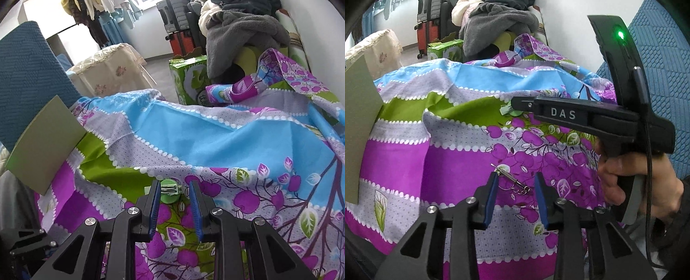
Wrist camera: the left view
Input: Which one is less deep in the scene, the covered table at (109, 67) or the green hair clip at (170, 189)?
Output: green hair clip
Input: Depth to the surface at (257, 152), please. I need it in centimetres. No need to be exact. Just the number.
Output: 12
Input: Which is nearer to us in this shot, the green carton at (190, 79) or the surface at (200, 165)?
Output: surface at (200, 165)
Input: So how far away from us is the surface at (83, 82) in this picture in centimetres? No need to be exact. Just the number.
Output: 46
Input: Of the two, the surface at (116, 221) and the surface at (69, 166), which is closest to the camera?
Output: surface at (116, 221)
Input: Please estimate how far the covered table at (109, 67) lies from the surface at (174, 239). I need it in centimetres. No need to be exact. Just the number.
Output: 69
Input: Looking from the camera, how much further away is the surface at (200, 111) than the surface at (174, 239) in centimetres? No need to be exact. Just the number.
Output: 9
